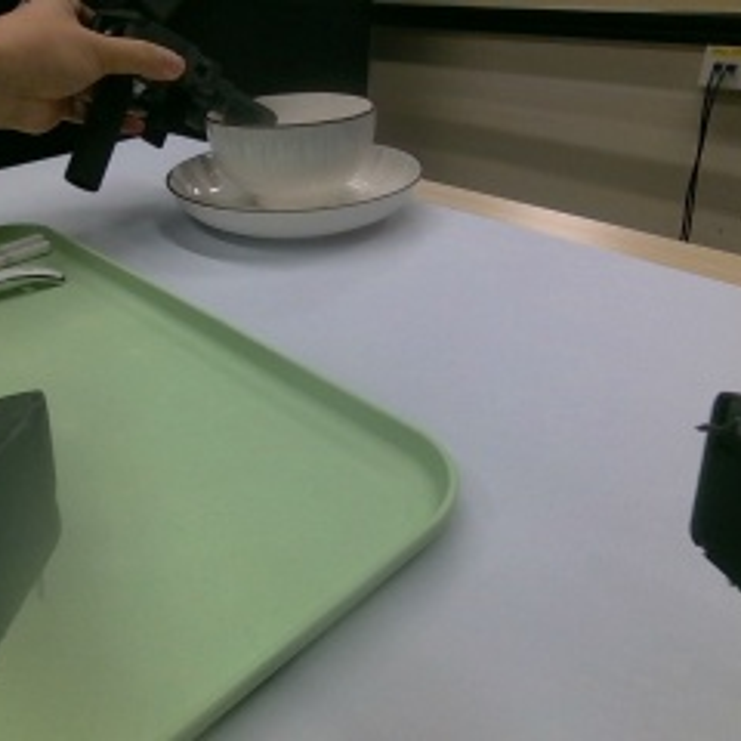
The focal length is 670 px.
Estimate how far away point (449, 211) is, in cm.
47.3
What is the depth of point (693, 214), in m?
1.42
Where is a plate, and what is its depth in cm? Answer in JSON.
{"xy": [331, 223], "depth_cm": 41.2}
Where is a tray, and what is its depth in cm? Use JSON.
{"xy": [257, 495], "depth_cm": 23.4}
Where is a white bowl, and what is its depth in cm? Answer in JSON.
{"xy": [288, 162], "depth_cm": 41.9}
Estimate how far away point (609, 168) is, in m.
1.50
